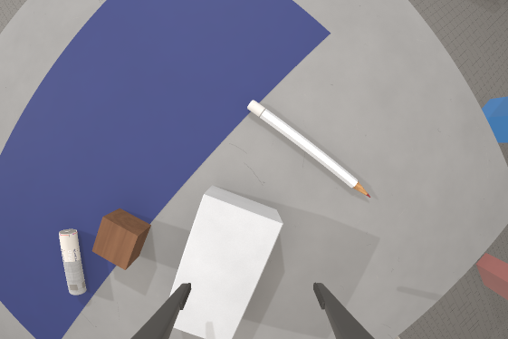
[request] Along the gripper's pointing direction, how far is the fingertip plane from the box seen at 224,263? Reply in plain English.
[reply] In the gripper's forward direction, the gap from the tips to the box seen at 224,263 measures 46 millimeters.
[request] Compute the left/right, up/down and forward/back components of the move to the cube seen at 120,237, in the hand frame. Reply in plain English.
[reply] The hand-frame displacement from the fingertips to the cube seen at 120,237 is 115 millimeters to the left, 11 millimeters up and 61 millimeters forward.
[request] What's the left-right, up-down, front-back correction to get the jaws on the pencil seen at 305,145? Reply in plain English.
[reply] I can touch the pencil seen at 305,145 with my fingertips by moving 48 millimeters to the right, 88 millimeters up and 92 millimeters forward.
